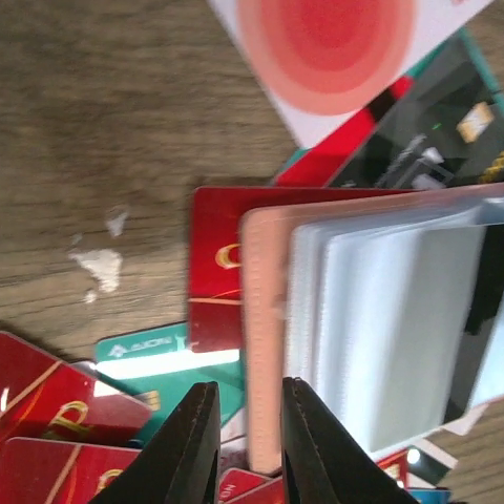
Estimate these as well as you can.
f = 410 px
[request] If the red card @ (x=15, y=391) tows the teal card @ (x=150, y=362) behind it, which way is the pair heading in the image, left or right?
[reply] left
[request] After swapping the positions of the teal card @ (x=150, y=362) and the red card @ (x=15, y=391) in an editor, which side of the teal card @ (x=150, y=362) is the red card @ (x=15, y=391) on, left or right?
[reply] right
